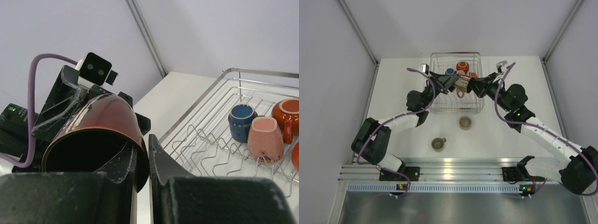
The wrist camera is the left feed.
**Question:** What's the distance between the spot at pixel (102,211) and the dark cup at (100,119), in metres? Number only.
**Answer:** 0.084

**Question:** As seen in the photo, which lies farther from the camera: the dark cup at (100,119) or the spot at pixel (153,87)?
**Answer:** spot at pixel (153,87)

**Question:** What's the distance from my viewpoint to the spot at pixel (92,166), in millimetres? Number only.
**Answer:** 145

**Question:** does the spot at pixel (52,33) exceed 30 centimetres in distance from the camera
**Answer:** yes

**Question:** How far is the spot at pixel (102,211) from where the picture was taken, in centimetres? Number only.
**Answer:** 3.3

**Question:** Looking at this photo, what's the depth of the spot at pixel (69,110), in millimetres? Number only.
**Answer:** 152

